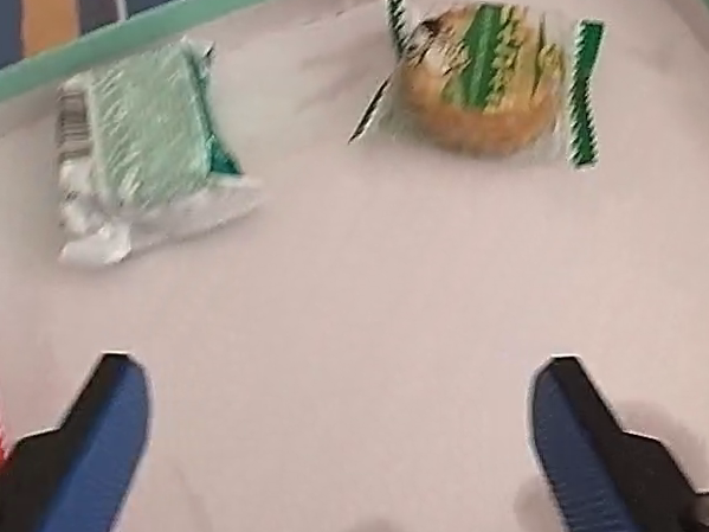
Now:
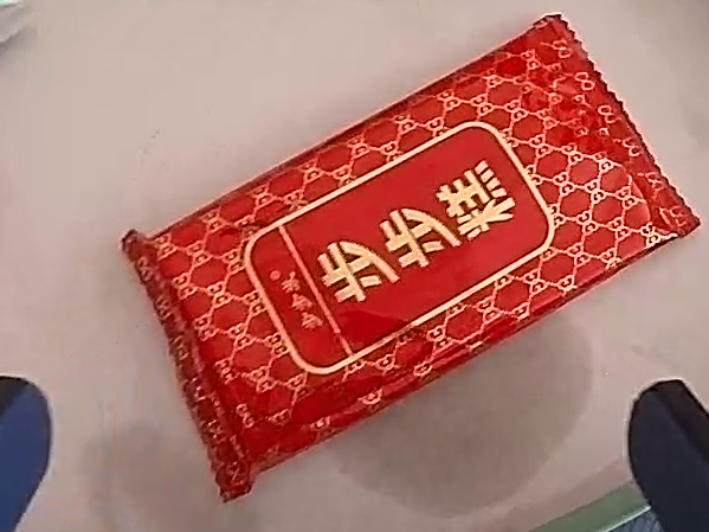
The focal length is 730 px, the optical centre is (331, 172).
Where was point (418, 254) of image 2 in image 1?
hidden
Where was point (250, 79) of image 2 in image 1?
[451, 256]
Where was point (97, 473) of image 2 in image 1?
out of view
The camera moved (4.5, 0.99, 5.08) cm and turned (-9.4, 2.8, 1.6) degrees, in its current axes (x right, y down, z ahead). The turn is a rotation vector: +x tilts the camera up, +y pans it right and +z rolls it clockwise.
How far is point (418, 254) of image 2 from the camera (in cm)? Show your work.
In image 1: hidden, so can't triangulate
Depth by eye ≈ 14.2 cm
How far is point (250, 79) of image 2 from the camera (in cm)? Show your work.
In image 1: (451, 256)
Lens distortion: small
Corrected for the turn = (451, 256) rotated by (9.4, -2.8, -1.6) degrees = (415, 133)
Disparity in x = 415 - 250 = 165 px
Pixels from centre = 415 - 331 = 84 px
Depth = (focal length * move right - pixels from centre * move ahead) / disparity = (730 * 4.5 - 84 * 5.08) / 165 = (3285 - 426.72) / 165 = 2858.28 / 165 = 17.3 cm
